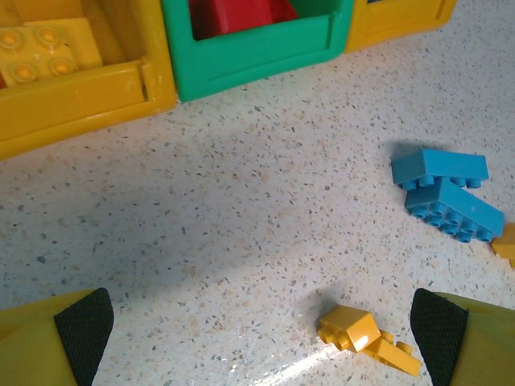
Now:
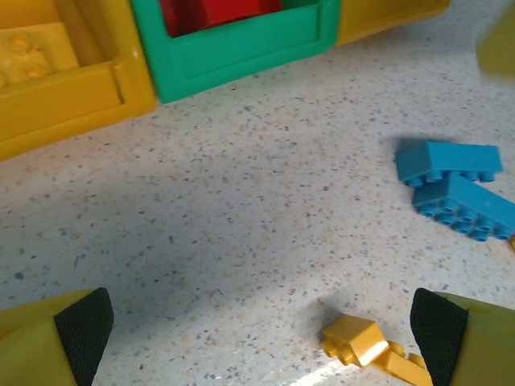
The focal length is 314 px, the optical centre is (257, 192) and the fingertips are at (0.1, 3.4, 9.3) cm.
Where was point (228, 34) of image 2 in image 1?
[247, 40]
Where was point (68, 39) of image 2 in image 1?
[92, 34]
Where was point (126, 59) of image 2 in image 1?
[154, 60]
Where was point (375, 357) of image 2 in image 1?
[367, 344]
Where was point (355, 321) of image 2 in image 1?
[350, 311]
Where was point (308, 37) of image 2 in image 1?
[319, 45]
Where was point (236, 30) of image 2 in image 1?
[254, 36]
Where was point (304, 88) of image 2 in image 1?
[310, 91]
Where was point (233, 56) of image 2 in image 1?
[250, 61]
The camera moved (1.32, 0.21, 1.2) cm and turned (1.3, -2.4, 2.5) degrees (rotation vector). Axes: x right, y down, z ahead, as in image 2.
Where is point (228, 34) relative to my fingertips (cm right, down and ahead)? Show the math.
In image 1: (247, 40)
Lens distortion: small
Without the rotation = (247, 40) rotated by (-1.3, 2.4, -2.5) degrees = (254, 49)
Disparity in x = 254 - 228 = 26 px
Pixels from centre = 254 - 257 = -3 px
Depth = (focal length · move right - pixels from centre · move ahead) / disparity = (314 · 1.32 - (-3) · 1.2) / 26 = (414.48 - (-3.6)) / 26 = 418.08 / 26 = 16.1 cm
Right of the camera = (x - centre x) · depth / focal length = (228 - 257) · 16.1 / 314 = -1.5 cm
Down from the camera = (y - centre y) · depth / focal length = (34 - 192) · 16.1 / 314 = -8.1 cm
Offset = (right, down, depth) - fingertips = (-1.5, -8.1, 16.1) - (0.1, 3.4, 9.3) = (-1.6, -11.5, 6.8) cm
Between the fingers? no
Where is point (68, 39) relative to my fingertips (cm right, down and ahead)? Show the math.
In image 1: (92, 34)
Lens distortion: small
Without the rotation = (92, 34) rotated by (-1.3, 2.4, -2.5) degrees = (104, 53)
Disparity in x = 104 - 68 = 36 px
Pixels from centre = 104 - 257 = -153 px
Depth = (focal length · move right - pixels from centre · move ahead) / disparity = (314 · 1.32 - (-153) · 1.2) / 36 = (414.48 - (-183.6)) / 36 = 598.08 / 36 = 16.6 cm
Right of the camera ≈ -10.1 cm
Down from the camera ≈ -8.2 cm
Offset = (right, down, depth) - fingertips = (-10.1, -8.2, 16.6) - (0.1, 3.4, 9.3) = (-10.2, -11.6, 7.3) cm
Between the fingers? no
